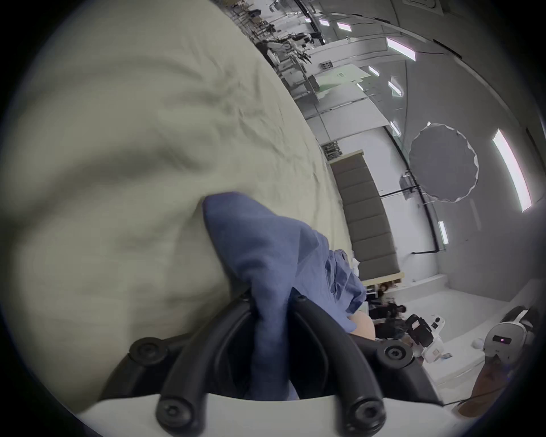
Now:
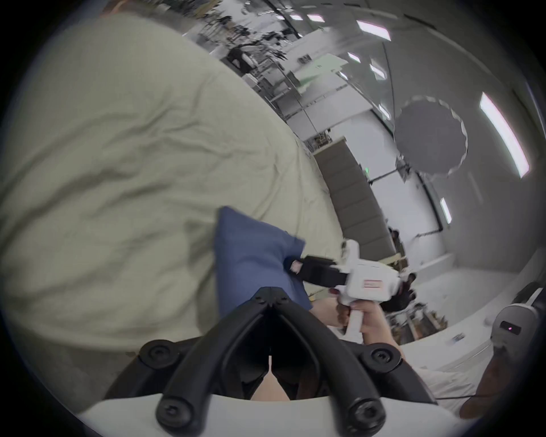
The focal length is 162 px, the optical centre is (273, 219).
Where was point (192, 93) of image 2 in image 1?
[250, 76]
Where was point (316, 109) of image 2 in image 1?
[331, 117]
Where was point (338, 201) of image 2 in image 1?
[350, 213]
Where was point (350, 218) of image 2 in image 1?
[360, 231]
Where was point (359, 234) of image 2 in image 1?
[366, 249]
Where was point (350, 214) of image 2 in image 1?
[360, 227]
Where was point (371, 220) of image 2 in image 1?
[380, 237]
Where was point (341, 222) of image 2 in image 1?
[351, 234]
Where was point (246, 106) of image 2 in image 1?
[287, 105]
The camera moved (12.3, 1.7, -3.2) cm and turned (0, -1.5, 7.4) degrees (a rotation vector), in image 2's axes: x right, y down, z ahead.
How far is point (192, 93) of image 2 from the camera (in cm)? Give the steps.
In image 1: (250, 76)
Lens distortion: too large to triangulate
Depth by eye ≈ 29.7 cm
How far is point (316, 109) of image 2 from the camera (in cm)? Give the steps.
In image 1: (331, 117)
Lens distortion: too large to triangulate
Depth by eye ≈ 287.3 cm
